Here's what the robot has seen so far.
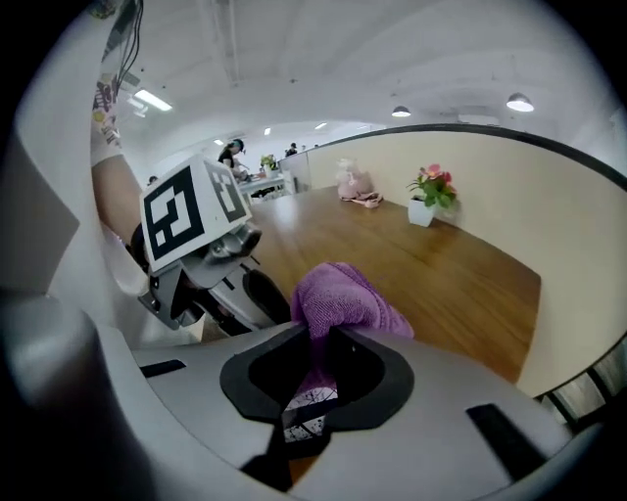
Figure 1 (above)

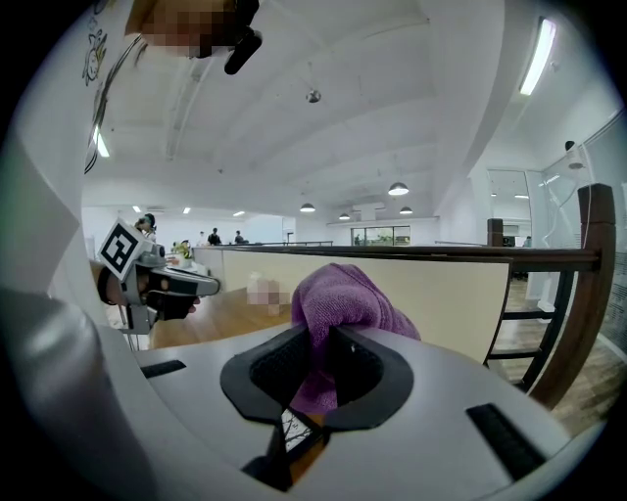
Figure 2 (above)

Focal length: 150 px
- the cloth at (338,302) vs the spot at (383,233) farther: spot at (383,233)
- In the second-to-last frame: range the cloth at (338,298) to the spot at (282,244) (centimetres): 27.9
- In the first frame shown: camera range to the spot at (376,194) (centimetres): 57.6
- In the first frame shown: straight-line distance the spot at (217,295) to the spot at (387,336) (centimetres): 11.3
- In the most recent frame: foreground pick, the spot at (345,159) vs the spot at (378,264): spot at (378,264)
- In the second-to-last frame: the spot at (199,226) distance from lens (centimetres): 6.9
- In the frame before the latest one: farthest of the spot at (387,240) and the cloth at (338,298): spot at (387,240)
